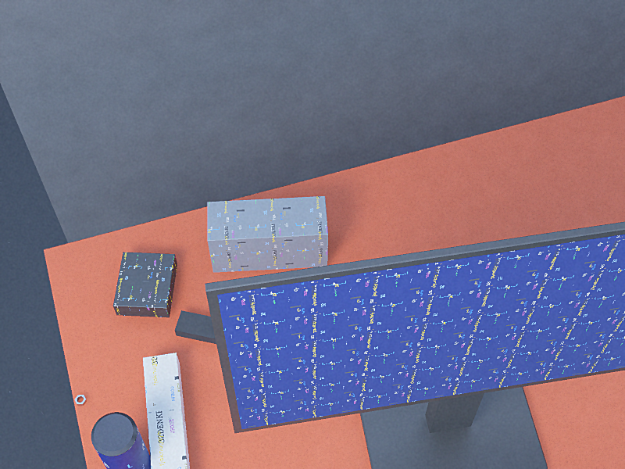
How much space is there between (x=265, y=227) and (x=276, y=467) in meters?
0.319

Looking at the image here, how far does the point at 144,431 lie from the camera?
1211 millimetres

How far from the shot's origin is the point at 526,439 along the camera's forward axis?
3.917 feet

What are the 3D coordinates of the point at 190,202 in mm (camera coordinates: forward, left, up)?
(1903, 250, 66)

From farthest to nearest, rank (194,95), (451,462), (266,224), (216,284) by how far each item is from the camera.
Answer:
1. (194,95)
2. (266,224)
3. (451,462)
4. (216,284)

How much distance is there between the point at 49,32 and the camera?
1.425m

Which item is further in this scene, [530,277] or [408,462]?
[408,462]

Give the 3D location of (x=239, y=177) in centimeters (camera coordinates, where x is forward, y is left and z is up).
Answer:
(188.8, 14.8, 11.5)

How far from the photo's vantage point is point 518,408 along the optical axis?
1217mm

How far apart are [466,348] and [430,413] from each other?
0.768ft

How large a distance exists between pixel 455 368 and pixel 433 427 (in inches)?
8.05

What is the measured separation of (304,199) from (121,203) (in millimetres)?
649

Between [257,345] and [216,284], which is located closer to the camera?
[216,284]

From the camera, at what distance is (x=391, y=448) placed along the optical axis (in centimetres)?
118.8

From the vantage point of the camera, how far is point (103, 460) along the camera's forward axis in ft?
3.557

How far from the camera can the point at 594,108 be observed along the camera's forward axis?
1.499m

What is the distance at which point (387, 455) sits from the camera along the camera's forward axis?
1.183m
